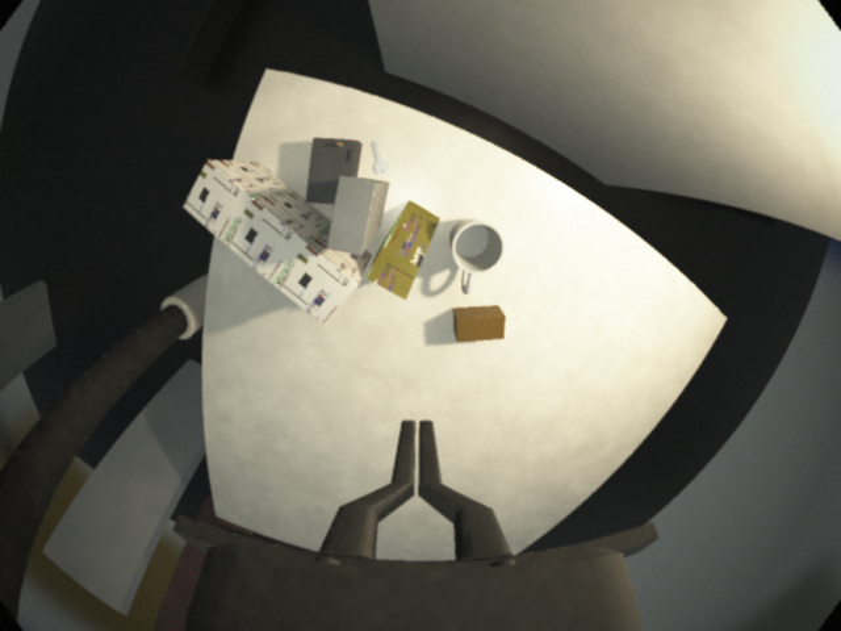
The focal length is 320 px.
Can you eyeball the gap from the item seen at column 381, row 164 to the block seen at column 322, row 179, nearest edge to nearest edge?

approximately 0.6 inches

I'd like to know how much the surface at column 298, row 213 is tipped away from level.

approximately 90 deg

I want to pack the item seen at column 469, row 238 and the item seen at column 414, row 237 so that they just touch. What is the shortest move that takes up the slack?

approximately 0.9 inches

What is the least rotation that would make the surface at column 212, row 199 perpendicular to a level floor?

approximately 90 deg

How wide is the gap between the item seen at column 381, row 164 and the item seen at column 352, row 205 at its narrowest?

approximately 0.4 inches

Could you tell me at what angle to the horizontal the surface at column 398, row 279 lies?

approximately 52 deg

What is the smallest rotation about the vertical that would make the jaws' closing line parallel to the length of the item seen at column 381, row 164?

approximately 66 deg

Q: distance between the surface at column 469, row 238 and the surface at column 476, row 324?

approximately 5.1 inches

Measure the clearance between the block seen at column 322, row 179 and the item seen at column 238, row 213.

approximately 0.3 inches

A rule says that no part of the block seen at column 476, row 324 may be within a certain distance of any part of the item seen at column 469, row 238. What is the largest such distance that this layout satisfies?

approximately 1.5 inches

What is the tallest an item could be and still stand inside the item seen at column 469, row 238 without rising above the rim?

approximately 2.6 inches

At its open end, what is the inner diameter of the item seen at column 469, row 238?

approximately 2.6 inches

